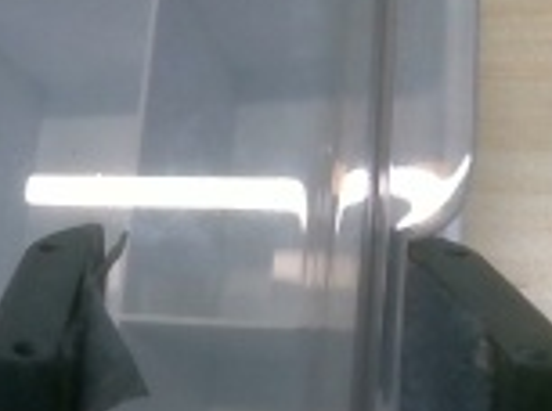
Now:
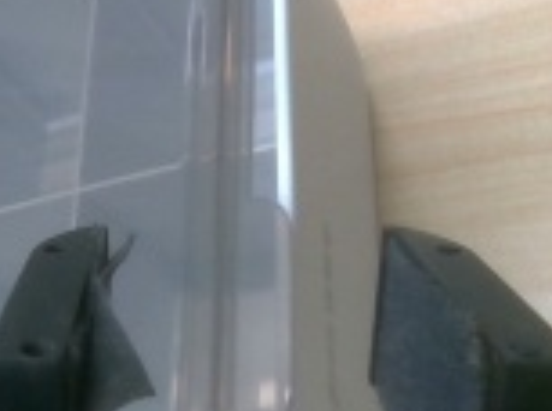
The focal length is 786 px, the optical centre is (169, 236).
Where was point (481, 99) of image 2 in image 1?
out of view
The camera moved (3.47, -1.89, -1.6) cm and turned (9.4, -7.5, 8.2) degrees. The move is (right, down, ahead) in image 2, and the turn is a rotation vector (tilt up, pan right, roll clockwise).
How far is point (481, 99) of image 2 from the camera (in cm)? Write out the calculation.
Match in image 1: out of view, so can't triangulate
Depth by eye ≈ 18.8 cm
